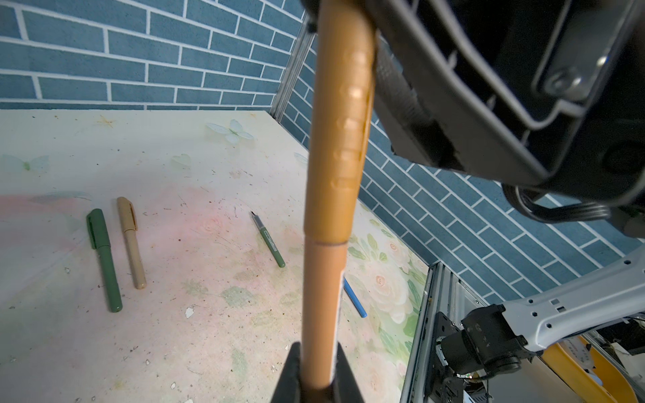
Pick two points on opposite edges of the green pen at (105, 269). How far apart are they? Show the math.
Actual span: about 13.6 cm
Opposite edges: (93, 209), (114, 312)
Span in pixels = sqrt((114 - 93)^2 + (312 - 209)^2) = 105 px
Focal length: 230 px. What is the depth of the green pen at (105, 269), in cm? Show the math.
Depth = focal length * actual span / span in pixels = 230 * 13.6 / 105 = 29.8 cm
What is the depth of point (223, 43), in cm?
51.9
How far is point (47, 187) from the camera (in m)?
0.30
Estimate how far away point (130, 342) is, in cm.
24.5
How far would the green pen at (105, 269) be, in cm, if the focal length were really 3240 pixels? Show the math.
Depth = focal length * actual span / span in pixels = 3240 * 13.6 / 105 = 419.7 cm
